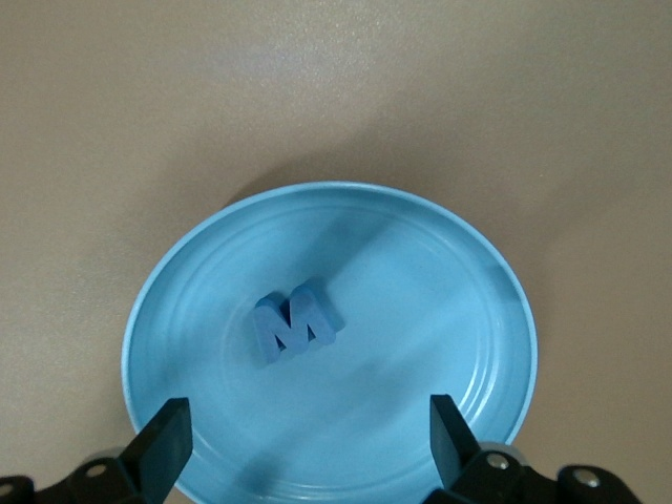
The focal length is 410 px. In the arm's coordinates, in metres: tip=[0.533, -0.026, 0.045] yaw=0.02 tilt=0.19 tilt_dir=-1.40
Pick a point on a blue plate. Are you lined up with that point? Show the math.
Blue plate: at (322, 424)
Going straight down, the gripper lands at: (313, 345)
Gap right in the image: about 0.003 m
Gap up in the image: about -0.052 m
Image right, in the arm's axes = (cos(yaw), sin(yaw)) = (cos(0.02), sin(0.02)) = (1.000, 0.020)
Image up, in the arm's axes = (-sin(yaw), cos(yaw)) = (-0.020, 1.000)
Move = gap right * image right + gap up * image up = 0.003 * (1.000, 0.020) + (-0.052) * (-0.020, 1.000) = (0.004, -0.052) m
Target = tip + move = (0.533, -0.026) + (0.004, -0.052) = (0.537, -0.078) m
Distance to move = sqrt(0.004^2 + (-0.052)^2) = 0.052 m
Lined up (within 0.02 m)? 0.052 >= 0.02, so no
